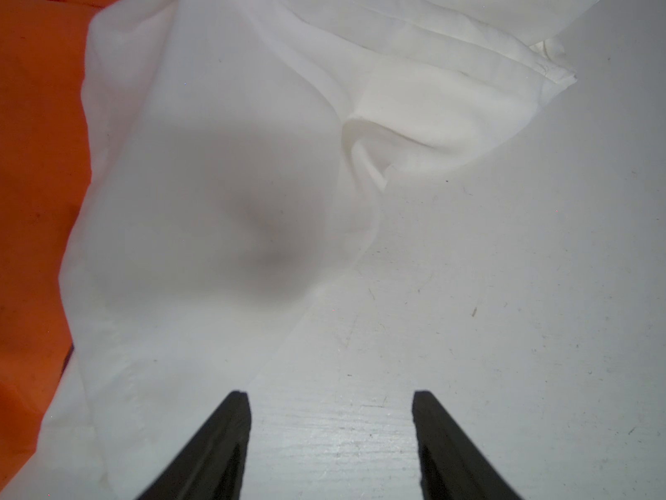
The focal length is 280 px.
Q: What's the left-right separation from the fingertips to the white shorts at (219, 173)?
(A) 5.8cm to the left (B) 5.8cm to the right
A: A
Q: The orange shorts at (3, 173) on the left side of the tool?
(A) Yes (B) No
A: A
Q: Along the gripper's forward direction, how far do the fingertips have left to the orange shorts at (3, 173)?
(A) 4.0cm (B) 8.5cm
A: B
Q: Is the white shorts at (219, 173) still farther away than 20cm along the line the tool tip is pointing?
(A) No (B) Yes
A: A
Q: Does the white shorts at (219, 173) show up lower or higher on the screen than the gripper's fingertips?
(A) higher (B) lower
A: A
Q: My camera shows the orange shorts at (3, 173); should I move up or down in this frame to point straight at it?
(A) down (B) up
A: B
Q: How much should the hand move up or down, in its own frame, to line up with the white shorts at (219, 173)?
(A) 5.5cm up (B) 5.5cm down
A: A
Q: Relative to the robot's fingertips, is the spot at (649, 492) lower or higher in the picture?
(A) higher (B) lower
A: B
